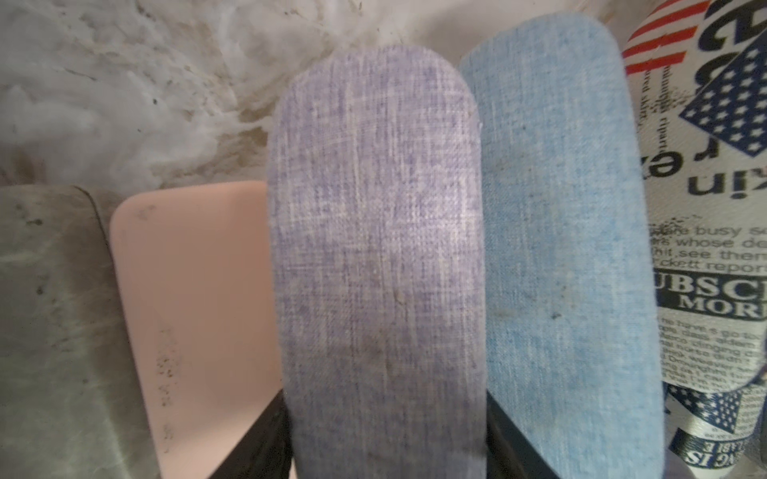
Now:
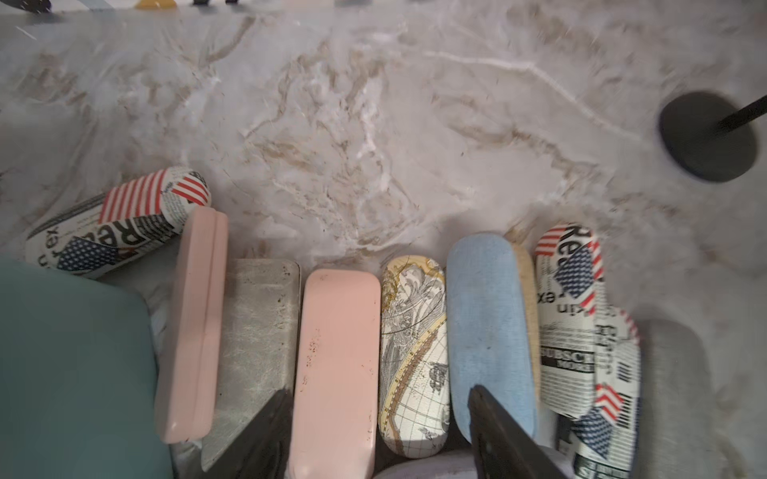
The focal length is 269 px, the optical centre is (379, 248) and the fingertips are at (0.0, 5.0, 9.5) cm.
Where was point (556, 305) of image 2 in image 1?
[685, 179]
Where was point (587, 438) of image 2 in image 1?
[708, 409]
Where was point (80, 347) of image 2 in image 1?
out of view
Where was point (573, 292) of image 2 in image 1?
[748, 140]
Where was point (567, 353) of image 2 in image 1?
[711, 281]
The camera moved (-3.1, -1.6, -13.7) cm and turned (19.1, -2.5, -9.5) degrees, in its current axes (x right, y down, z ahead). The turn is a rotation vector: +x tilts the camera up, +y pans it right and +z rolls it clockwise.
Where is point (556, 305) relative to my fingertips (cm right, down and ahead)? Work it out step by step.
Same point in image 1: (685, 179)
Lens distortion: small
With the camera's turn undone = (685, 179) rotated by (-19.1, 2.5, 9.5) degrees = (714, 324)
Disparity in x = 714 − 556 = 158 px
Pixels from centre = 714 − 379 = 335 px
Depth = (focal length × move right − pixels from centre × move ahead) / disparity = (269 × (-3.1) − 335 × (-13.7)) / 158 = (-833.9 − (-4589.5)) / 158 = 3755.6 / 158 = 23.8 cm
Right of the camera ≈ 15.7 cm
Down from the camera ≈ 4.6 cm
From the fingertips = (right, down, depth) − fingertips = (15.7, 4.6, 23.8) − (0.0, 5.0, 9.5) = (15.7, -0.4, 14.3) cm
If I closed now, would that point be between the fingertips? no
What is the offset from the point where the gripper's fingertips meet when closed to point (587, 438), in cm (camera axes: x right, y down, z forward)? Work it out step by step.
Same point in image 1: (708, 409)
Lens distortion: small
With the camera's turn undone = (708, 409) rotated by (-19.1, 2.5, 9.5) degrees = (831, 683)
Disparity in y = 683 − 438 = 245 px
Pixels from centre = 683 − 248 = 435 px
Depth = (focal length × move down − pixels from centre × move ahead) / disparity = (269 × (-1.6) − 435 × (-13.7)) / 245 = (-430.4 − (-5959.5)) / 245 = 5529.1 / 245 = 22.6 cm
Right of the camera ≈ 17.6 cm
Down from the camera ≈ 14.9 cm
From the fingertips = (right, down, depth) − fingertips = (17.6, 14.9, 22.6) − (0.0, 5.0, 9.5) = (17.6, 9.9, 13.1) cm
If I closed now, would that point be between the fingertips? no
